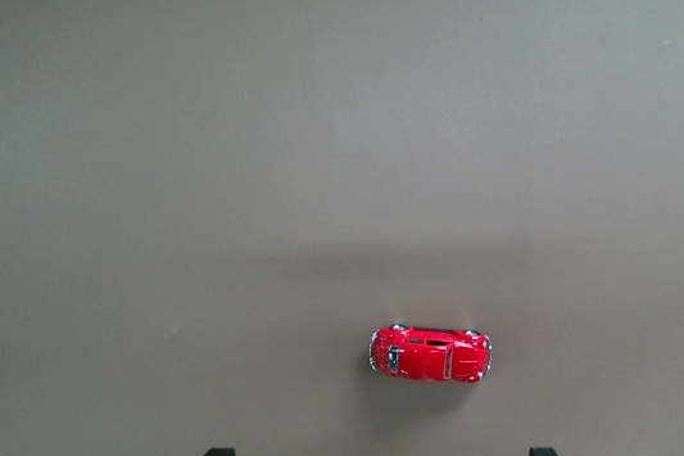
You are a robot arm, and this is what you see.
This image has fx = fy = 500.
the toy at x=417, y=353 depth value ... 0.442 metres.
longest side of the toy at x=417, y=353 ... 0.111 metres.
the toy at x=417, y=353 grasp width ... 0.045 metres.
